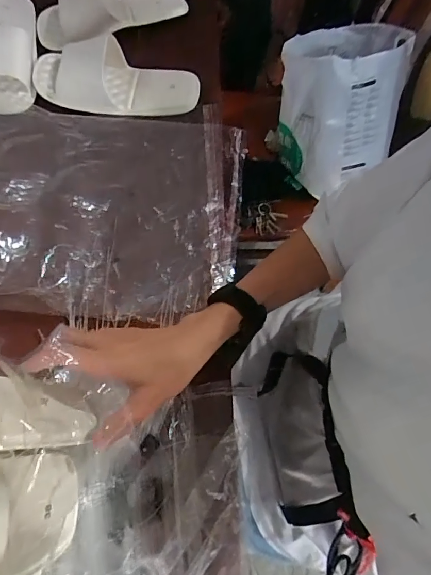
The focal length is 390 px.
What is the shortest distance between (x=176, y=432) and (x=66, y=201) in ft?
0.974

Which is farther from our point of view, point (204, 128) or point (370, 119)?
point (370, 119)

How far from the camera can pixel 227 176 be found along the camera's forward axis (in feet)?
1.726

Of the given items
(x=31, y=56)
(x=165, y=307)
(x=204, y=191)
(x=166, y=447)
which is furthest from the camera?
(x=31, y=56)

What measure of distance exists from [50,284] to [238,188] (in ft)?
0.838

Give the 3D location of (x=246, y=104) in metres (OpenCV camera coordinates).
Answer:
(0.084, -0.490, 1.057)

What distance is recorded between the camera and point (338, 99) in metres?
0.739

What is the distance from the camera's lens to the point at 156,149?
1.717ft

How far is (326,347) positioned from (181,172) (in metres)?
0.296

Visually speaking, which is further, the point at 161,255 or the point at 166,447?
the point at 161,255

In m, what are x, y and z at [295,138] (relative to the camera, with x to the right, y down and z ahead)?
(0.168, -0.313, 0.827)

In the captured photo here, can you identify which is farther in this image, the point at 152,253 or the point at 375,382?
the point at 152,253

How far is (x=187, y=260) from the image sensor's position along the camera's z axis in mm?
471

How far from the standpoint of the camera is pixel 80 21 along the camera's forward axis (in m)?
0.607

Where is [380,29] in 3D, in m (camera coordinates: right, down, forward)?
(0.364, -0.571, 0.873)

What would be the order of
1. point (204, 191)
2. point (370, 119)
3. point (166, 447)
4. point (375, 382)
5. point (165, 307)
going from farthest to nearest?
point (370, 119) → point (204, 191) → point (165, 307) → point (166, 447) → point (375, 382)

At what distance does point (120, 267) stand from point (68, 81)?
0.968ft

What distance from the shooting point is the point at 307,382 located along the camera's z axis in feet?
1.663

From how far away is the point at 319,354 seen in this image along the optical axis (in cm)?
51.2

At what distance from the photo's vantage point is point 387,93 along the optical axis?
759 millimetres

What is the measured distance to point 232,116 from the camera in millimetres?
1048

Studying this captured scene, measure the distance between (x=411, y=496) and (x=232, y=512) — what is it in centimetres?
18.0

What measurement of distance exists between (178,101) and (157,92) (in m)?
0.034
